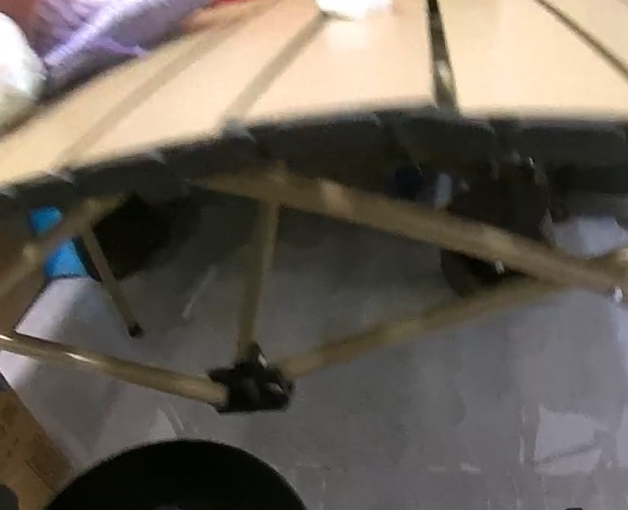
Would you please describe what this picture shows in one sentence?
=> The picture shows the edge of a tan slatted table with crossing tan frame poles and a black joint beneath it, above a grey floor with a round black object at the bottom.
Say whether pixel [222, 314] sits closer to the lens than pixel [263, 364] does.
=> No
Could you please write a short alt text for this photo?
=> A slightly blurry view of a tan slatted folding table with its frame above a grey floor.
Checking: how far is the tan slatted table at [524, 66] from my camera right now? (in cm) Use a full sentence.
=> Judging by eye, the tan slatted table at [524, 66] is 16.8 cm from the camera.
For my depth test, please say which of pixel [257, 438] and pixel [205, 273] is the farther object. Use a full sentence.
=> Seen from the camera, of pixel [257, 438] and pixel [205, 273] the further one is pixel [205, 273].
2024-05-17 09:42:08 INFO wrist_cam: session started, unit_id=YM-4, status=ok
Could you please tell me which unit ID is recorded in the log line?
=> The unit ID is YM-4.
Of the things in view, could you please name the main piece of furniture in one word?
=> Table
